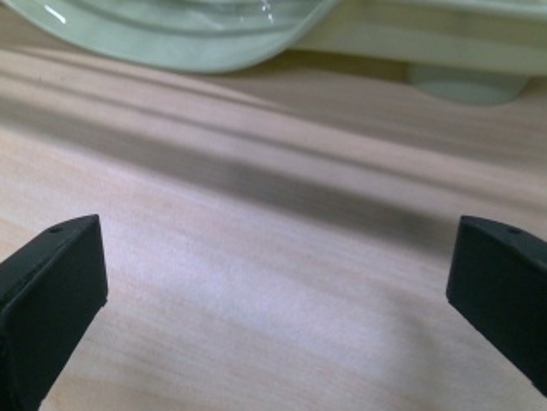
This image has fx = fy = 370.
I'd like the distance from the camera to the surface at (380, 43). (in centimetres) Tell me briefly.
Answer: The surface at (380, 43) has a depth from the camera of 13.9 centimetres.
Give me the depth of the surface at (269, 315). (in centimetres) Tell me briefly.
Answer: The estimated depth of the surface at (269, 315) from the camera is 11.3 centimetres.
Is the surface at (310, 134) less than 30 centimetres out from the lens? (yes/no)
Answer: Yes
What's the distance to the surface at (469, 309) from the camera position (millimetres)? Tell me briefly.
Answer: The camera is separated from the surface at (469, 309) by 89 millimetres.
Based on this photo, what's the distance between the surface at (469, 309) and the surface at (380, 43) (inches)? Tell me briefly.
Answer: Between the surface at (469, 309) and the surface at (380, 43), the distance is 3.8 inches.
